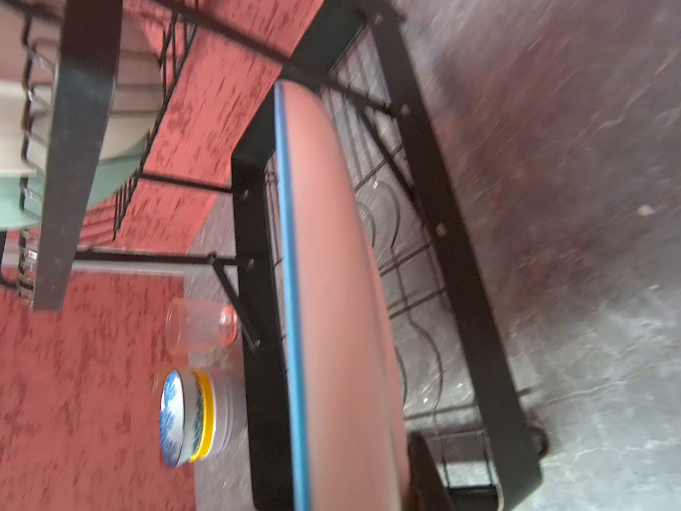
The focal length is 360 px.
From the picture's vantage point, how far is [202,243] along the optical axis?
81.6 centimetres

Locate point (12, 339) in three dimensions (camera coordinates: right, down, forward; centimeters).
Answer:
(-60.5, 14.7, 73.3)

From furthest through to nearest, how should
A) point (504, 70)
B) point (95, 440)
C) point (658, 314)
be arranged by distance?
point (95, 440), point (504, 70), point (658, 314)

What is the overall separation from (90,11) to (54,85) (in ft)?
0.107

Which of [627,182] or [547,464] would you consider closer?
[627,182]

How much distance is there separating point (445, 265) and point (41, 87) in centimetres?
22.5

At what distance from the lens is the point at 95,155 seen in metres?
0.174

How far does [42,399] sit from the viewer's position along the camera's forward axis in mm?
715

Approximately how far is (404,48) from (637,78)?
0.181 meters

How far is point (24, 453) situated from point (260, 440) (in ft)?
1.797

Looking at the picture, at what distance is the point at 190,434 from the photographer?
0.481 m

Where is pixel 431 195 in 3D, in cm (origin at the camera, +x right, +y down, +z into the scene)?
(6.3, -3.8, 23.6)

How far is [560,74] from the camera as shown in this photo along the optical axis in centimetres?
22.6

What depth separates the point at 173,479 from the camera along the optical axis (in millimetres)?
757

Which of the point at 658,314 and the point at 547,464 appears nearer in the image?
the point at 658,314

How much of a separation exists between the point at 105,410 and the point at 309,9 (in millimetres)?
779

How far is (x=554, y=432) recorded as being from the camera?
0.696ft

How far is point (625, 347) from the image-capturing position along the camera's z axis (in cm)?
18.6

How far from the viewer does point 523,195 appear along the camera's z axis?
0.788ft

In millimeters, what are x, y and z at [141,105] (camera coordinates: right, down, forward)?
(-120, -87, 233)

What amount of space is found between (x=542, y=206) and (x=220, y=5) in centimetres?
48.4

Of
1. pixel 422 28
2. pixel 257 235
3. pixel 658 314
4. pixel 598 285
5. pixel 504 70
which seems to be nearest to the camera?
pixel 658 314

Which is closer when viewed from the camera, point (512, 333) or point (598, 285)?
point (598, 285)
